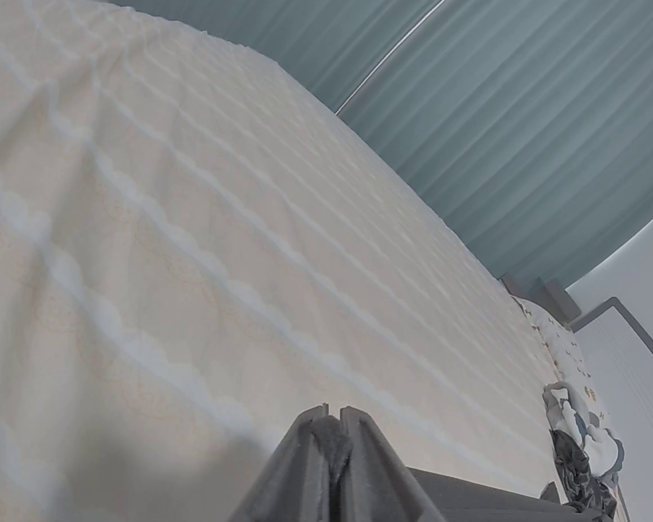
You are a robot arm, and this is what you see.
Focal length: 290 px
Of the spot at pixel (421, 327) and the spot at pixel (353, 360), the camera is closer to the spot at pixel (353, 360).
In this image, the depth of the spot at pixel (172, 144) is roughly 242 mm.
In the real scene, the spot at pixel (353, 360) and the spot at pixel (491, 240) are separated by 1628 mm, point to point.
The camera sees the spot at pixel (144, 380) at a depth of 118 mm.
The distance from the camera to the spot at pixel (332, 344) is 226 mm.
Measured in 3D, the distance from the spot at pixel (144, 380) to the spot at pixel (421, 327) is 317 mm.
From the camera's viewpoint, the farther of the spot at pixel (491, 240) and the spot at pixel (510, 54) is the spot at pixel (491, 240).
